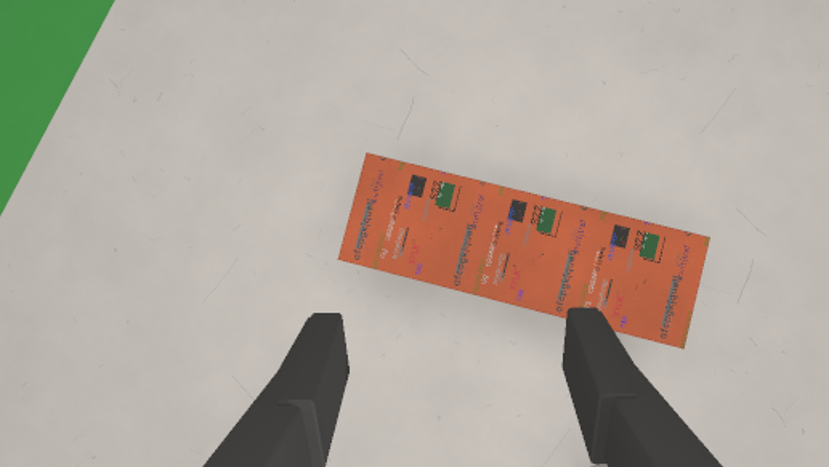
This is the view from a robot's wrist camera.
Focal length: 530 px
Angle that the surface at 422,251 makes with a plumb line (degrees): 90
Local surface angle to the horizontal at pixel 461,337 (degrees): 0
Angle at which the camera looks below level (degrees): 82
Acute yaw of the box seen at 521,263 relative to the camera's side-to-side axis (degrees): 15
